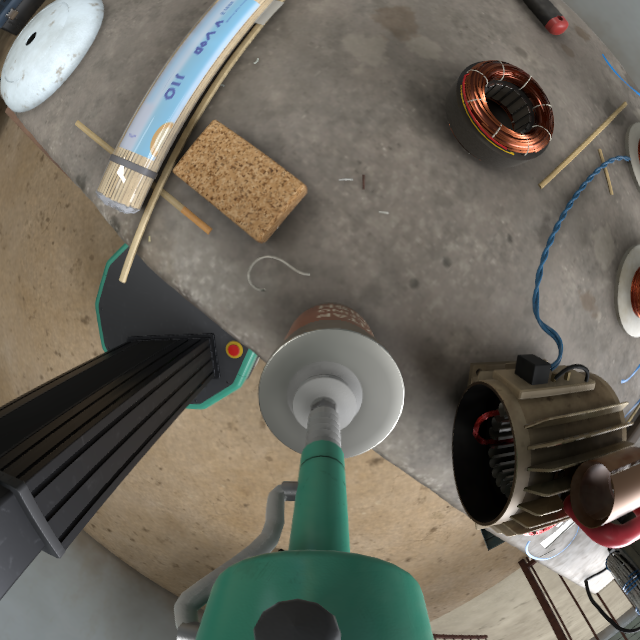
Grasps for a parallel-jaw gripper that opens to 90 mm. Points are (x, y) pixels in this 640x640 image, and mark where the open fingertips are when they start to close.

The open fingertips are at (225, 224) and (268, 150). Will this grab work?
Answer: Yes

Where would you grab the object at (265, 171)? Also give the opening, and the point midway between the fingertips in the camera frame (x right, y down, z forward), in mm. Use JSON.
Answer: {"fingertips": [[213, 217], [271, 147]], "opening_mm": 84, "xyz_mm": [-72, -126, 270]}

